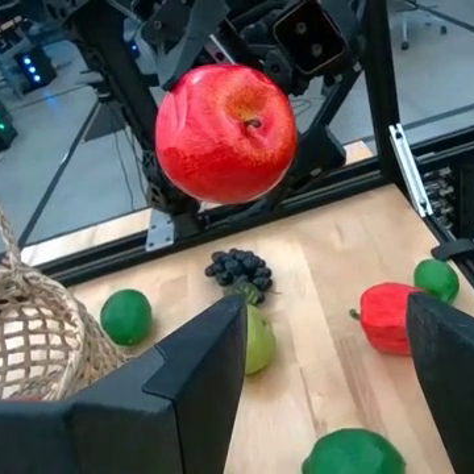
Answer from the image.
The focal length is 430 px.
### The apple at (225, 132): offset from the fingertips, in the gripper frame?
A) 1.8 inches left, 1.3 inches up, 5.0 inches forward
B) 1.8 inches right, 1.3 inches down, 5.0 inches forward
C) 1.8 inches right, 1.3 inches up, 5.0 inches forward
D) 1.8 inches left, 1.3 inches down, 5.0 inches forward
A

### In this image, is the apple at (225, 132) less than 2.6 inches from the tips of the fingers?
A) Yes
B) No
B

